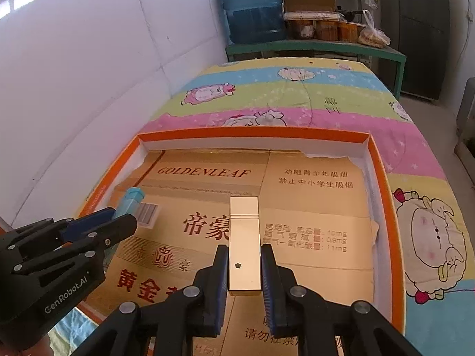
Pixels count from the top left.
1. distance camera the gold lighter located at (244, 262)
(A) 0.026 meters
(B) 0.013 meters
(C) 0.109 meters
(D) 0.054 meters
C
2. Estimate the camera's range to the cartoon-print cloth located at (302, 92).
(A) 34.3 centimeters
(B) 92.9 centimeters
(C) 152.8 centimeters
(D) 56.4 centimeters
A
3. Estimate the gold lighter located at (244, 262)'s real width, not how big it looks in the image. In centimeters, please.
1.7 centimeters.
